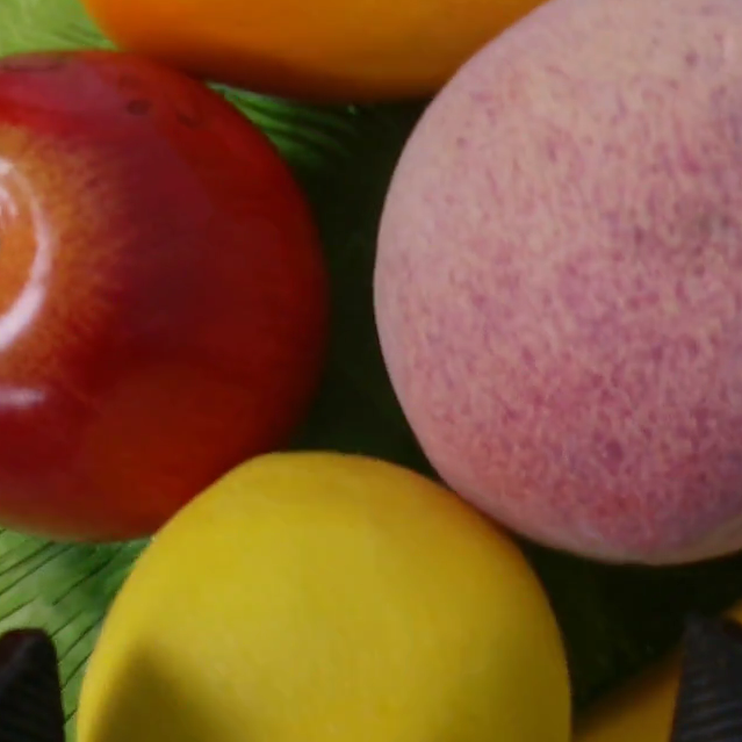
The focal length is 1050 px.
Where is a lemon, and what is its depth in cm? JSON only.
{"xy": [325, 688], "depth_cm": 11.4}
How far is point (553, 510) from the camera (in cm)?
12.7
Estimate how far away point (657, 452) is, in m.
0.118
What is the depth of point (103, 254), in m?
0.141
